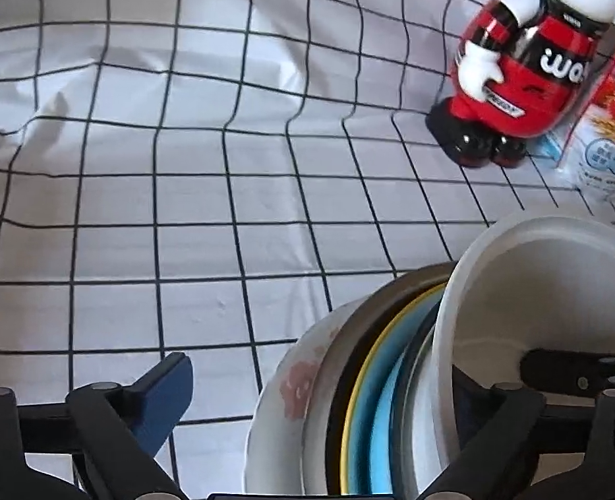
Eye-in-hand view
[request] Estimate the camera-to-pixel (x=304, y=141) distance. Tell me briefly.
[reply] It's roughly 353 millimeters from the lens.
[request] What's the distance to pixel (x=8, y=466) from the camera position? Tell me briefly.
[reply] That's 61 millimeters.
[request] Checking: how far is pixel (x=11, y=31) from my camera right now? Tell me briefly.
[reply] Close to 263 millimeters.
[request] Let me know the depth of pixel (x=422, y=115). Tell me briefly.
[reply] It's 409 millimeters away.
